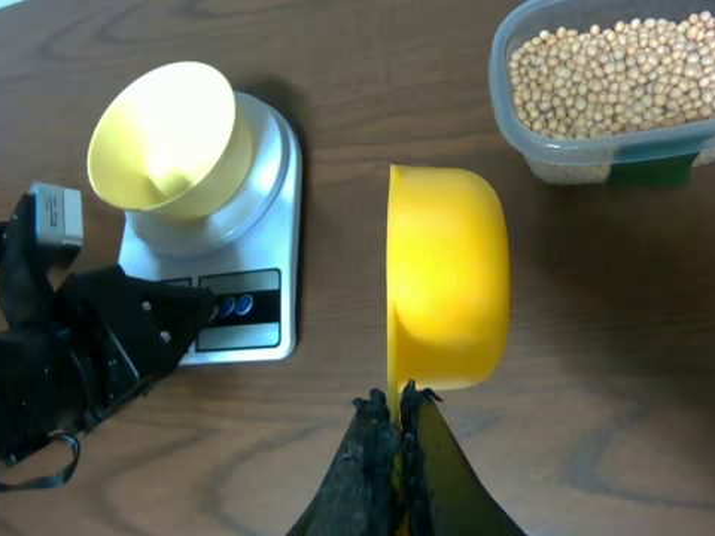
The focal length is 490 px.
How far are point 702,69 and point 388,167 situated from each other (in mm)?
207

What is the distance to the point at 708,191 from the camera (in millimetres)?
288

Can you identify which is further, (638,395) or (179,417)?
(179,417)

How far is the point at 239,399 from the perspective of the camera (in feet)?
1.124

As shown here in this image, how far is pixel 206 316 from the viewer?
1.079 feet

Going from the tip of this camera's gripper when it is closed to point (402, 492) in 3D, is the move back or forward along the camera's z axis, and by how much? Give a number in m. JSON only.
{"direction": "back", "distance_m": 0.031}

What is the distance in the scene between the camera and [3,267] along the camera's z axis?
0.268 meters

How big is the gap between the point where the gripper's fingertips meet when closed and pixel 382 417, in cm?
1.6

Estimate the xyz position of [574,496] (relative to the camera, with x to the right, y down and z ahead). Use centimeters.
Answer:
(11.9, 12.5, 25.8)

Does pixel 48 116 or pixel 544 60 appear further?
pixel 48 116

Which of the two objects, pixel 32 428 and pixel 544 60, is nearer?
pixel 32 428

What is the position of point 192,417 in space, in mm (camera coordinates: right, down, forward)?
(-116, 106, 349)

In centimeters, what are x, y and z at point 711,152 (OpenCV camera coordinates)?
(20.7, -6.8, 27.0)

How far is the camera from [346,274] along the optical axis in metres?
0.349

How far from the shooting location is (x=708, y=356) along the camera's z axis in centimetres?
25.9

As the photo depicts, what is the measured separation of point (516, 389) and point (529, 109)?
167 mm

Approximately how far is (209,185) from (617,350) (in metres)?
0.273

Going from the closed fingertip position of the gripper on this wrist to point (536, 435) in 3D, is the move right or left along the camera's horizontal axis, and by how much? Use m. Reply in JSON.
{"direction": "right", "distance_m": 0.099}

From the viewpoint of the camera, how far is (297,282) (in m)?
0.359

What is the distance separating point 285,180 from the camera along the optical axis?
0.364 meters

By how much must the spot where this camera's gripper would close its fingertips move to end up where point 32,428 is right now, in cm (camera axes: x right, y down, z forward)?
(-15.2, 3.8, 13.0)

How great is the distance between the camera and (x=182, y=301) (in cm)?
31.3

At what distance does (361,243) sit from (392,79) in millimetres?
146

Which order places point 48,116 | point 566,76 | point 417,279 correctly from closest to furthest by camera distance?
1. point 417,279
2. point 566,76
3. point 48,116

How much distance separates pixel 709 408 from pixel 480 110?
0.244 meters

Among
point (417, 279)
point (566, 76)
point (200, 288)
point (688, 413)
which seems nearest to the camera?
point (417, 279)

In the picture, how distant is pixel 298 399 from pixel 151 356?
0.108m
